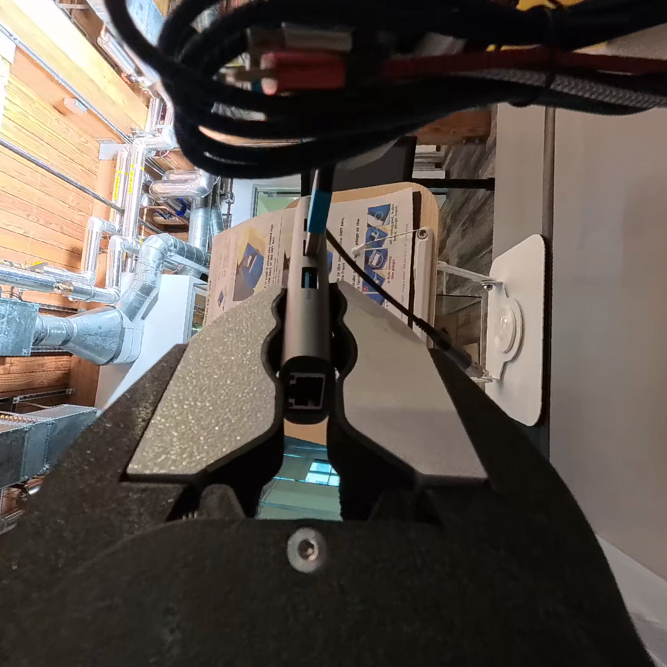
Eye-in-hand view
**Now find how far the slim grey metal hub @ x=304, y=325 is from the spot at pixel x=377, y=154.
[A] 0.037 metres
[B] 0.065 metres**
B

**Compared to the spot at pixel x=198, y=114, how much farther from the lens is the spot at pixel x=231, y=201?
[A] 42.574 metres
[B] 4.046 metres
[C] 8.867 metres
[D] 19.429 metres**
B

**Check whether the slim grey metal hub @ x=304, y=325 lies at a greater depth than the spot at pixel x=57, y=442.
[A] Yes
[B] No**
B

**The spot at pixel x=377, y=154 is it farther from camera than the spot at pixel x=642, y=292?
[A] Yes
[B] No**
B

**Of the spot at pixel x=387, y=417 and the spot at pixel x=409, y=340, which is a longer way from the camera?
[A] the spot at pixel x=387, y=417
[B] the spot at pixel x=409, y=340**
B

